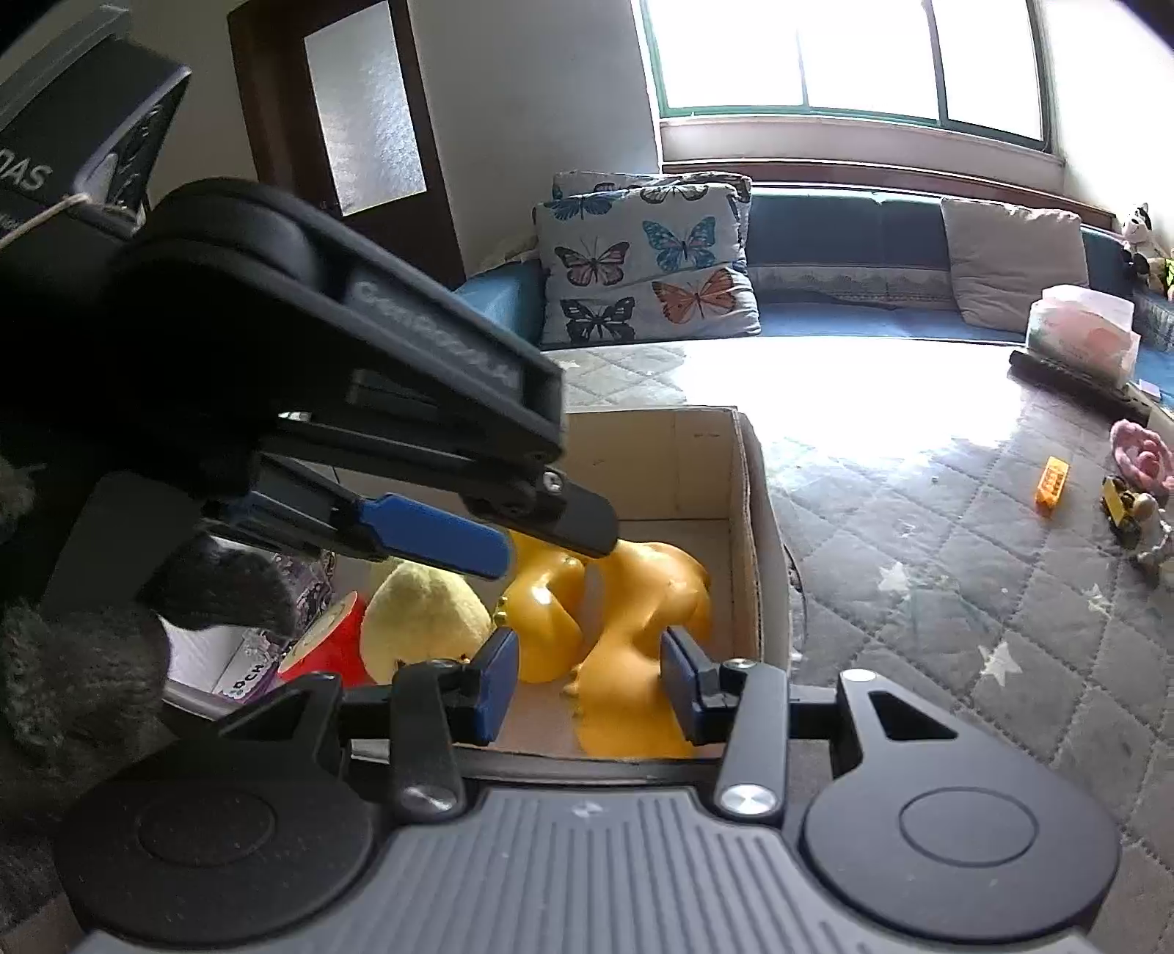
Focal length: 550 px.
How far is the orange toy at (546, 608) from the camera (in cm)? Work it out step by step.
True span ≈ 3.4 cm
Edges: (496, 606), (578, 610)
Apparent span = √((578 − 496)² + (610 − 606)²) = 82 px
Depth = focal length × true span / apparent span = 550 × 3.4 / 82 = 22.8 cm
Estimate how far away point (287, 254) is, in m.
0.061
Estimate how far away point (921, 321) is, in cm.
136.0
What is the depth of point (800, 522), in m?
0.282
